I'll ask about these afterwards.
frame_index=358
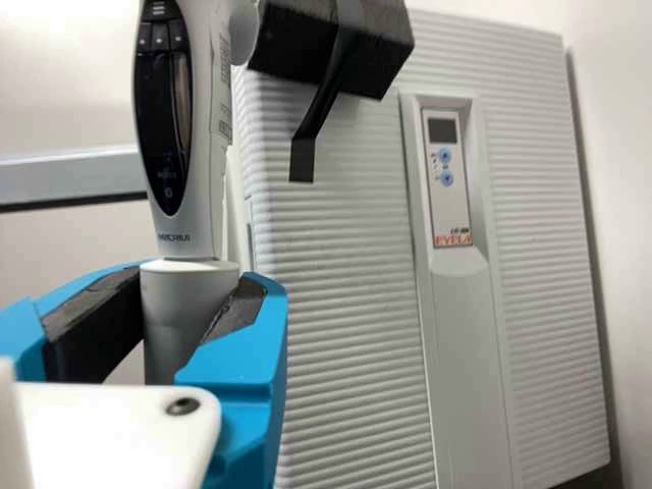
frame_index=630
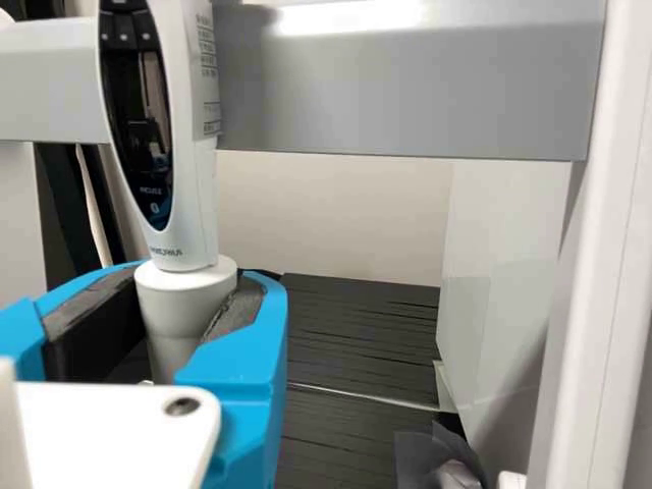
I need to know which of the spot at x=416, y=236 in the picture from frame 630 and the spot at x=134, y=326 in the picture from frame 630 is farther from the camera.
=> spot at x=416, y=236 in the picture from frame 630
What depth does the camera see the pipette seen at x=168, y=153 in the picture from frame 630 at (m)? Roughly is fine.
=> 0.11
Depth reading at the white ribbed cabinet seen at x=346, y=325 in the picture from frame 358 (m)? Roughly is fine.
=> 0.34
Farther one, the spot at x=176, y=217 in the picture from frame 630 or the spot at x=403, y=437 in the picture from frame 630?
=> spot at x=403, y=437 in the picture from frame 630
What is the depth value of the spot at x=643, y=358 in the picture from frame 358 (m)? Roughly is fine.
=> 0.40
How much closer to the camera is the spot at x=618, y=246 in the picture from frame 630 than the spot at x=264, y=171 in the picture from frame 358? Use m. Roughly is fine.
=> 0.21
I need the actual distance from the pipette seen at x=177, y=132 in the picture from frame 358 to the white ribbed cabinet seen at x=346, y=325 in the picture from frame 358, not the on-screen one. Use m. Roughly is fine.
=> 0.25
